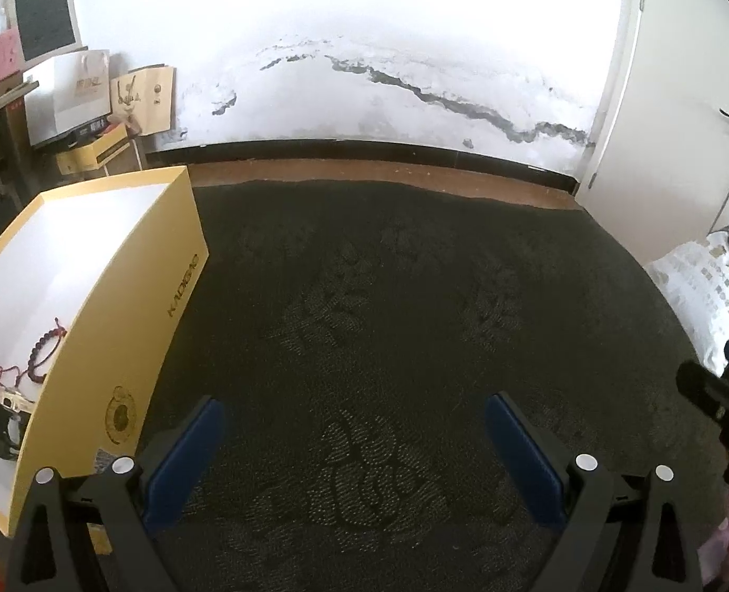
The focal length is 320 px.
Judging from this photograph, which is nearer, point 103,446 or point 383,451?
point 103,446

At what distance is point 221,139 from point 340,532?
1682 millimetres

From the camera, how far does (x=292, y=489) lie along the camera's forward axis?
178mm

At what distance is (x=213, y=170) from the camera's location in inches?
54.62

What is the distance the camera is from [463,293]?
1.027ft

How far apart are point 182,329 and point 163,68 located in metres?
1.479

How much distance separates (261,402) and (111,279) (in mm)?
136

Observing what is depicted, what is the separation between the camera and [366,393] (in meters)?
0.232

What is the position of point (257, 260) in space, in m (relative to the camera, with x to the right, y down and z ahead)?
(-0.110, -0.037, 0.319)

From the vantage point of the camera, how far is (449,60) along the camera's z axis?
1157mm

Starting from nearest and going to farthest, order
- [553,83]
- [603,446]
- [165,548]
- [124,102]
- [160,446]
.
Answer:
[160,446] → [165,548] → [603,446] → [124,102] → [553,83]

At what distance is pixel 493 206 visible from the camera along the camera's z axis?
0.448 m

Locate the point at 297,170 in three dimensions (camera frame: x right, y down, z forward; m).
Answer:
(-0.309, -0.585, 1.405)

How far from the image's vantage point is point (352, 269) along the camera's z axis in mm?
321

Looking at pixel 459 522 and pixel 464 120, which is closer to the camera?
pixel 459 522

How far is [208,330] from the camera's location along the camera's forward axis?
255 mm

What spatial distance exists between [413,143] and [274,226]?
53.08 inches

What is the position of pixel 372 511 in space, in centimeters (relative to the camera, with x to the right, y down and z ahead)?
(0.7, 13.7, 17.3)

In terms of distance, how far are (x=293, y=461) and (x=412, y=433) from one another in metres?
0.086

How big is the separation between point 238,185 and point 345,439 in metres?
0.384

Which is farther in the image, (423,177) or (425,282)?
(423,177)

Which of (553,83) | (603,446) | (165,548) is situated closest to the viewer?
(165,548)

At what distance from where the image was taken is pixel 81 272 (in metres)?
0.274
